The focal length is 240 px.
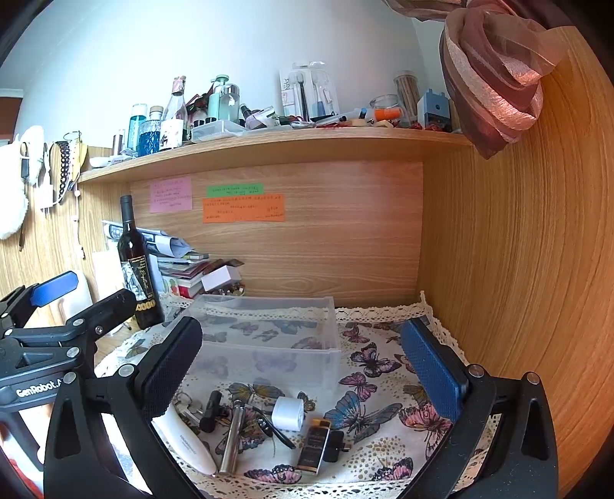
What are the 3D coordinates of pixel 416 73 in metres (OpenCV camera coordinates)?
(0.283, -0.446, 0.405)

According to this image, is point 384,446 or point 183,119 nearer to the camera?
point 384,446

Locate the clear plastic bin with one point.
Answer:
[269,333]

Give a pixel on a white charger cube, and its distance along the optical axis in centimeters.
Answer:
(287, 412), 21.2 centimeters

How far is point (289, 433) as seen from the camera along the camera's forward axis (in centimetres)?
21.4

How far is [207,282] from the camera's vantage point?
49.6cm

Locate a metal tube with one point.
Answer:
[233, 437]

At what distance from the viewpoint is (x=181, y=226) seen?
1.815 ft

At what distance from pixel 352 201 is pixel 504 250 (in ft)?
1.10

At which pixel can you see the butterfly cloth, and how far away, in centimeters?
(383, 407), 24.2 centimeters

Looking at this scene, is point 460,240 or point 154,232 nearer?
point 460,240

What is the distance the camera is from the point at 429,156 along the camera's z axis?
37.3cm

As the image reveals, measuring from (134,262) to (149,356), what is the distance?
0.42m

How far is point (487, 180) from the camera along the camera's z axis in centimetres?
22.4

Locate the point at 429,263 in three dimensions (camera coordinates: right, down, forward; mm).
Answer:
(264, 18, 438)

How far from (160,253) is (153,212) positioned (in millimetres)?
169

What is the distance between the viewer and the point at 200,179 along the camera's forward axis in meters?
0.52

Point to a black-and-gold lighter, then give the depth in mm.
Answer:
[317,445], 188 mm

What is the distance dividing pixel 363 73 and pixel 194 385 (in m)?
0.70

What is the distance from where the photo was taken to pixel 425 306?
1.367ft

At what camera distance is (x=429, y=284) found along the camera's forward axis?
1.418 feet

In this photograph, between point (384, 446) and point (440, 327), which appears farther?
point (440, 327)
